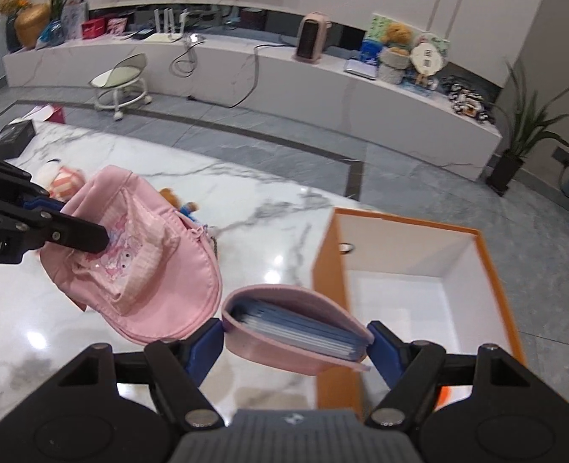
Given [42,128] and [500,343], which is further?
[42,128]

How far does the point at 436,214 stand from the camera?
3.957ft

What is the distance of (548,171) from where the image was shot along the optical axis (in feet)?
4.80

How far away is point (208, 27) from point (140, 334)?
5.901 ft

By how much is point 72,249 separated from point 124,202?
4.5 cm

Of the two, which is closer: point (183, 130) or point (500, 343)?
point (500, 343)

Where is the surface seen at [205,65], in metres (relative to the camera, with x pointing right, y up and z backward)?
(-0.395, 0.828, -1.390)

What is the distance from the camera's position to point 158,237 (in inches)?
6.98

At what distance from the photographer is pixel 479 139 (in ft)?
4.19

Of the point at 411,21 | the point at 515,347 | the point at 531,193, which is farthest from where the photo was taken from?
the point at 531,193

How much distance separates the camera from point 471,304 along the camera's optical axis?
1.197ft

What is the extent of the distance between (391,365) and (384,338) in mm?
13

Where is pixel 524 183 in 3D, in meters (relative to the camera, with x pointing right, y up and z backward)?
(1.520, 0.335, -1.579)

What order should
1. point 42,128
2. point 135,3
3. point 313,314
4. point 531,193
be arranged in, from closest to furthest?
1. point 313,314
2. point 42,128
3. point 135,3
4. point 531,193

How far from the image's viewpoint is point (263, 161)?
125.6 cm

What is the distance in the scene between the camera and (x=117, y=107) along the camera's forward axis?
4.337 ft

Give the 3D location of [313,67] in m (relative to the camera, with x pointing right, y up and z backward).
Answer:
(0.123, 0.741, -1.291)

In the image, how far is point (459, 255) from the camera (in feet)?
1.34

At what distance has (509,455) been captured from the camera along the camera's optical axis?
1.36 inches

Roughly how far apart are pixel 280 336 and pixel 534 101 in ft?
5.74

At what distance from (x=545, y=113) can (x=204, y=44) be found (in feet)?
5.62

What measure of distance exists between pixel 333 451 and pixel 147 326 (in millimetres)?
158

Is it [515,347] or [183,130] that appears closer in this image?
[515,347]
